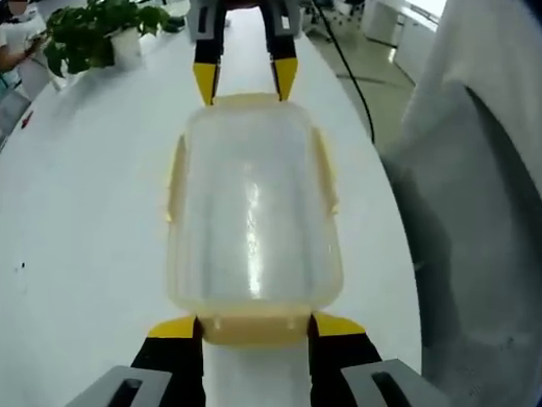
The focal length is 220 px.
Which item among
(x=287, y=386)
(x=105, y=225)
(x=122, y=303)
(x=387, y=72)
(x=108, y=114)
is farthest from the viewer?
(x=387, y=72)

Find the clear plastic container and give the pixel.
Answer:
(253,208)

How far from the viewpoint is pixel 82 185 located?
0.838ft

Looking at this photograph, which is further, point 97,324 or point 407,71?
point 407,71

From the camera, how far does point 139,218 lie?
23.4cm

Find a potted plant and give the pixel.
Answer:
[102,25]

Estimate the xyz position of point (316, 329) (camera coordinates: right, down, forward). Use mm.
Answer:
(22, 58, 90)

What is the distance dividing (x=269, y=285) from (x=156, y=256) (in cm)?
13.1

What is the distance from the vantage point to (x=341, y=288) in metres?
0.203

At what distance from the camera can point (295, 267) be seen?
181 mm

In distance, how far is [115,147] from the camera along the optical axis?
0.289m

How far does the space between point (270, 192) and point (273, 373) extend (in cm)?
17.7

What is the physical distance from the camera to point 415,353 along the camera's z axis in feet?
0.556

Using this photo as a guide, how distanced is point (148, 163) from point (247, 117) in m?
0.158

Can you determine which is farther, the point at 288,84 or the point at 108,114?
the point at 108,114

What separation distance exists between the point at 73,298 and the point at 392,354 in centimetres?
38.9

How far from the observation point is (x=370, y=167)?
28.1cm

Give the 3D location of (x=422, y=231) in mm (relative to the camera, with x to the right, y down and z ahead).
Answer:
(205, 34, 245)

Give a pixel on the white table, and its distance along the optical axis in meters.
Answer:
(71,255), 0.203 meters

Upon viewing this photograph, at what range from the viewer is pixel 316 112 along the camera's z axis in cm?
32.8
